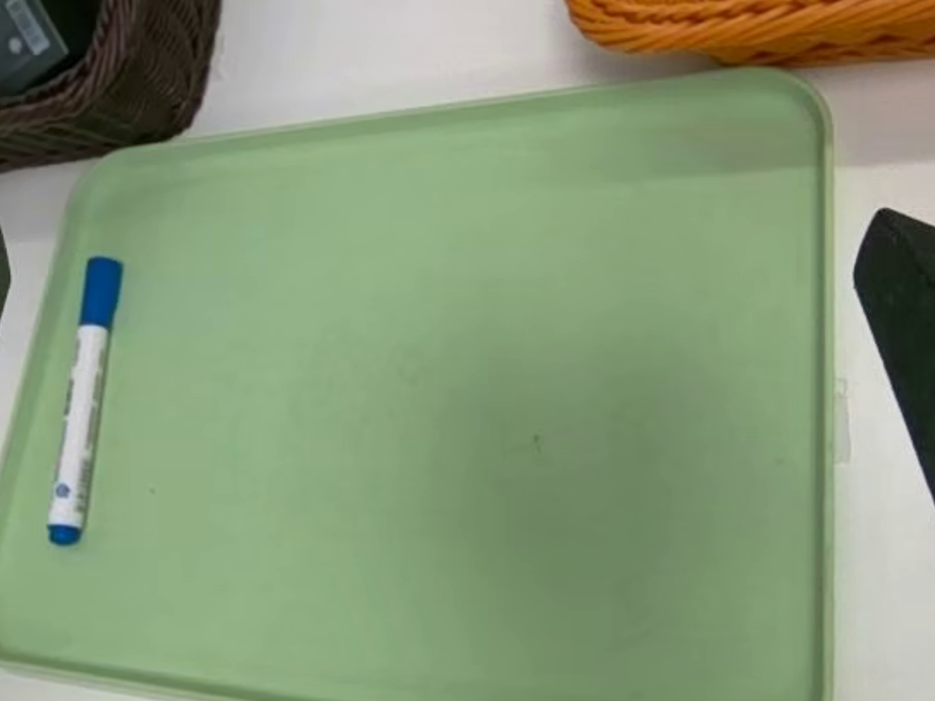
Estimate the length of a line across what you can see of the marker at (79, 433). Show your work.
Real size ≈ 14.4 cm
Opposite edges: (63, 543), (106, 258)
Apparent size = √((106 - 63)² + (543 - 258)²) = 288 px
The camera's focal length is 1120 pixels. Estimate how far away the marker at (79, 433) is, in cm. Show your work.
Depth = focal length · real size / apparent size = 1120 · 14.4 / 288 = 56.0 cm
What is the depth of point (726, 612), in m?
0.38
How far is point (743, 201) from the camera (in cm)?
43.6
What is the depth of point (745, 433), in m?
0.40
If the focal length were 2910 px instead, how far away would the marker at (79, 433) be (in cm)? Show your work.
Depth = focal length · real size / apparent size = 2910 · 14.4 / 288 = 145.5 cm
